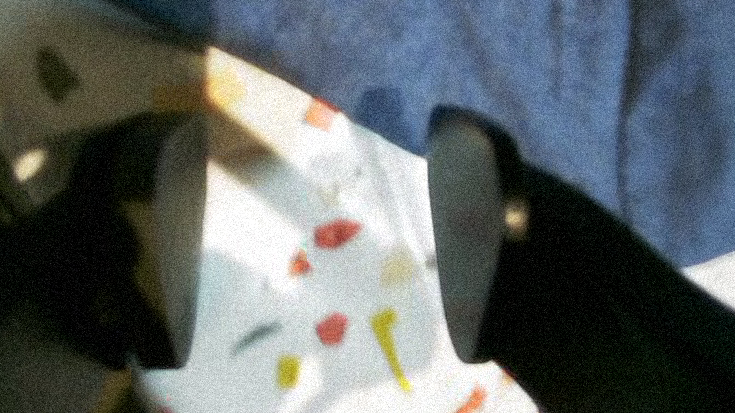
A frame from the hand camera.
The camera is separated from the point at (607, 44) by 16 cm.
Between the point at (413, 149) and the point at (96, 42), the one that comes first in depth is the point at (96, 42).
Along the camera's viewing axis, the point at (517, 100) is 15 cm out.
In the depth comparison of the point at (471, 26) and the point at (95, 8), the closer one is the point at (95, 8).
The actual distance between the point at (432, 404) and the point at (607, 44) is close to 10 cm.
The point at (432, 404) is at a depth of 16 cm.
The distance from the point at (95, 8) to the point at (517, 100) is 10 cm.
